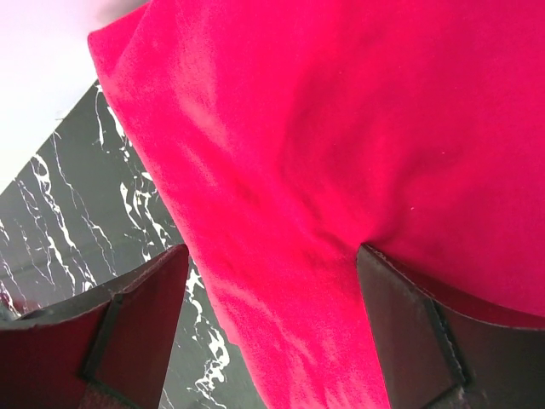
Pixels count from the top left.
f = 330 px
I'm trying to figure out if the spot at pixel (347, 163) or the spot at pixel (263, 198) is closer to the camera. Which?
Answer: spot at pixel (347, 163)
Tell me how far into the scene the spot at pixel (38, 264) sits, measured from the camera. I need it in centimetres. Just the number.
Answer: 34.6
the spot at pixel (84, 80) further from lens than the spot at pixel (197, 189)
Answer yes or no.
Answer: Yes
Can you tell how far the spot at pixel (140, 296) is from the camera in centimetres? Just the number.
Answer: 9.7
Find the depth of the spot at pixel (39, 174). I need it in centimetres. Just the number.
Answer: 30.0
